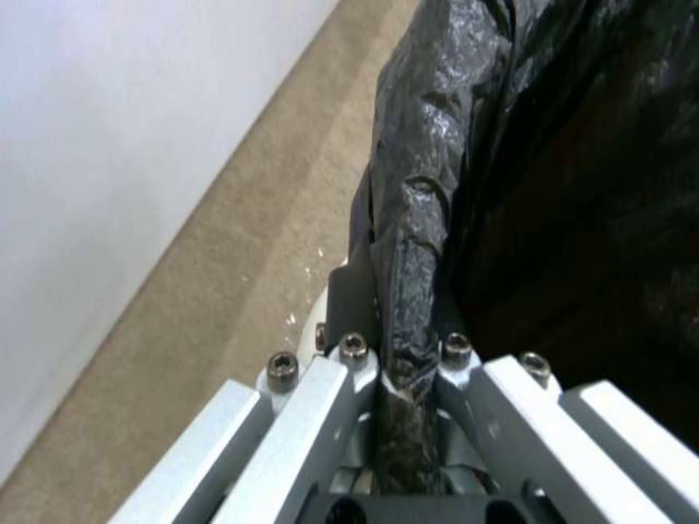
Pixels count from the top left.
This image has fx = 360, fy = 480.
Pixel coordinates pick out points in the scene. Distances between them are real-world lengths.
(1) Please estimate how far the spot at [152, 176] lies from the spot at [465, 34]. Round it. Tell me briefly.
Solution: About 45 cm, straight-line.
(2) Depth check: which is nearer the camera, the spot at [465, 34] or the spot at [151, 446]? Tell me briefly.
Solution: It looks like the spot at [465, 34] is nearer.
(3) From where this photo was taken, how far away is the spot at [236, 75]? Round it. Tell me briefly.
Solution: Roughly 58 cm from the viewpoint.
